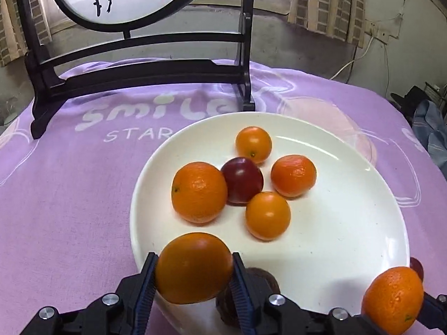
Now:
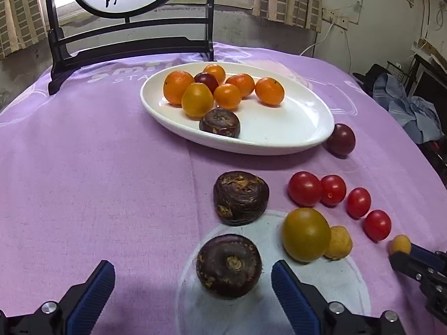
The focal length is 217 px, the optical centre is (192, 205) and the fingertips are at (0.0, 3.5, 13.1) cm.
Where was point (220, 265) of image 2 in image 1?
out of view
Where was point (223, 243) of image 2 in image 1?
out of view
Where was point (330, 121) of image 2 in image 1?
[405, 253]
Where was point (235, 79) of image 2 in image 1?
[289, 168]
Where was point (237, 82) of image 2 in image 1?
[293, 178]
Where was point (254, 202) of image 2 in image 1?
out of view
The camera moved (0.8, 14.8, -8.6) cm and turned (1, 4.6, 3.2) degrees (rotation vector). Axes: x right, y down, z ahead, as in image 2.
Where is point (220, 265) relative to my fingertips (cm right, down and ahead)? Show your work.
Same point in image 1: out of view, so can't triangulate
Depth ≈ 13.0 cm
Right of the camera = (x − centre x) × depth ÷ focal length = (220 − 192) × 13.0 ÷ 217 = 1.7 cm
Down from the camera = (y − centre y) × depth ÷ focal length = (265 − 205) × 13.0 ÷ 217 = 3.6 cm
Offset = (right, down, depth) − fingertips = (1.7, 3.6, 13.0) − (0.0, 3.5, 13.1) = (1.7, 0.1, -0.1) cm
Is that point where the fingertips would close? yes
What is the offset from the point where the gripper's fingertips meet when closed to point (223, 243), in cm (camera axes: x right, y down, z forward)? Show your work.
Same point in image 1: out of view, so can't triangulate
Depth ≈ 13.7 cm
Right of the camera = (x − centre x) × depth ÷ focal length = (223 − 192) × 13.7 ÷ 217 = 2.0 cm
Down from the camera = (y − centre y) × depth ÷ focal length = (243 − 205) × 13.7 ÷ 217 = 2.4 cm
Offset = (right, down, depth) − fingertips = (2.0, 2.4, 13.7) − (0.0, 3.5, 13.1) = (2.0, -1.1, 0.6) cm
Is that point where the fingertips would close? maybe
